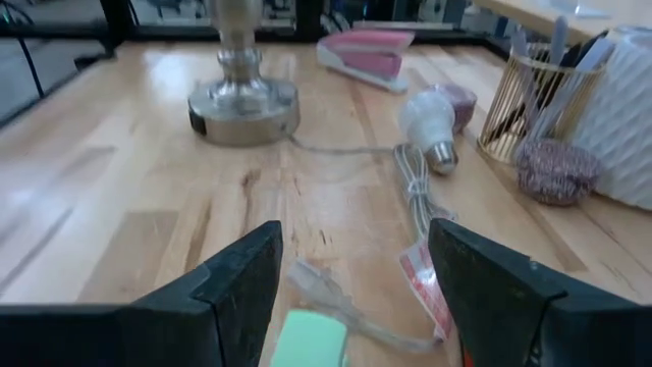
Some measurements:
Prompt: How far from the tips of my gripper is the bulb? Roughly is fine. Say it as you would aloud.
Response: two hundred fifty-two millimetres

